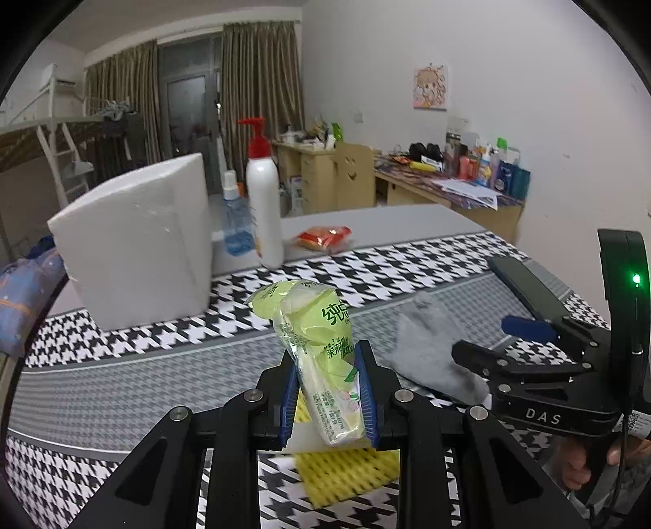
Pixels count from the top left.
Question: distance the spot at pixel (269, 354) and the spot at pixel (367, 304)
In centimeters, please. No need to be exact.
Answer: 12 cm.

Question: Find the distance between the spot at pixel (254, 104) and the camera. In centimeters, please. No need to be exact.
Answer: 276 cm.

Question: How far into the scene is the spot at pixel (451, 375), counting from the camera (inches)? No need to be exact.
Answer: 7 in.

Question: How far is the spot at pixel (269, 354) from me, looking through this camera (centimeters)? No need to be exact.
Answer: 22 cm.

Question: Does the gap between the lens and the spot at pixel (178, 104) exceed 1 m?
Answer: Yes.

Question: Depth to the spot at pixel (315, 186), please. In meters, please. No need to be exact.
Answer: 1.76 m.

